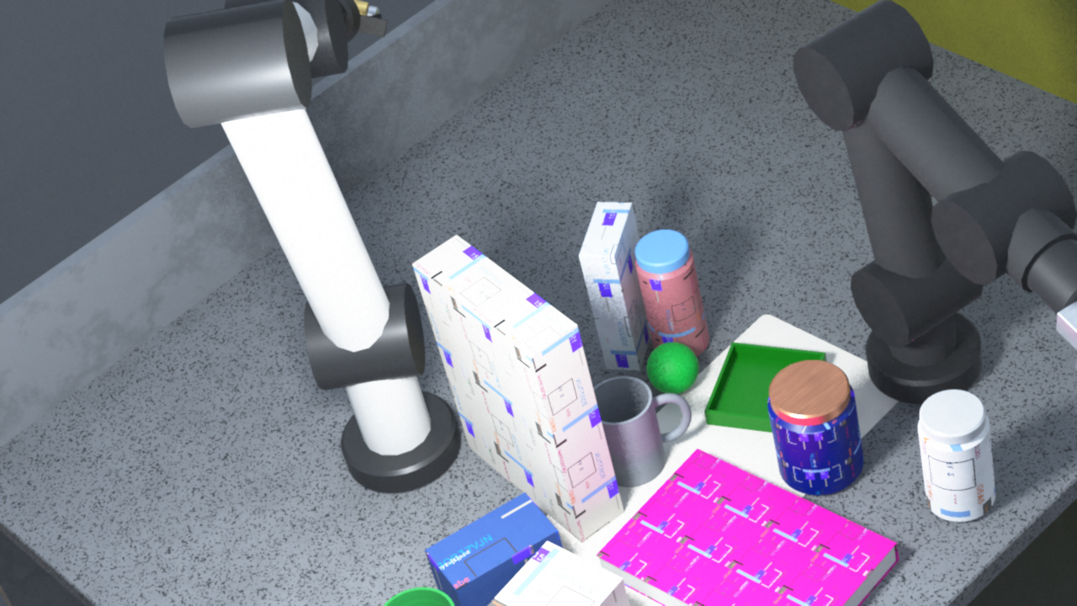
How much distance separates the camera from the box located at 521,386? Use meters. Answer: approximately 2.23 m
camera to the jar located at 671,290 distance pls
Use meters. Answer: approximately 2.43 m
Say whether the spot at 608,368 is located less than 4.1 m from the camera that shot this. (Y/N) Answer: Y
